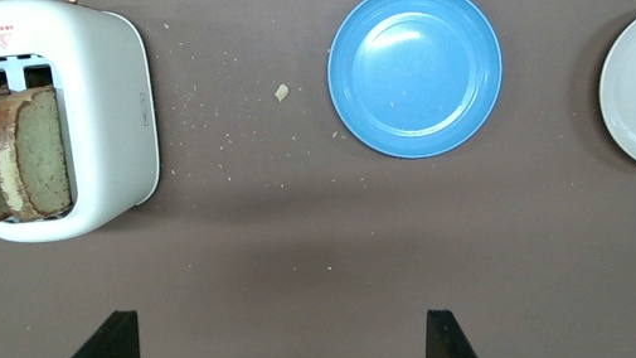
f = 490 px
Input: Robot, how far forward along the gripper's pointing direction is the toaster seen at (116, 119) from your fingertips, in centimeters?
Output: about 31.8 centimeters
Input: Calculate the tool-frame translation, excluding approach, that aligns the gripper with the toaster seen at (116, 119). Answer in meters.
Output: left by 0.185 meters, up by 0.051 meters
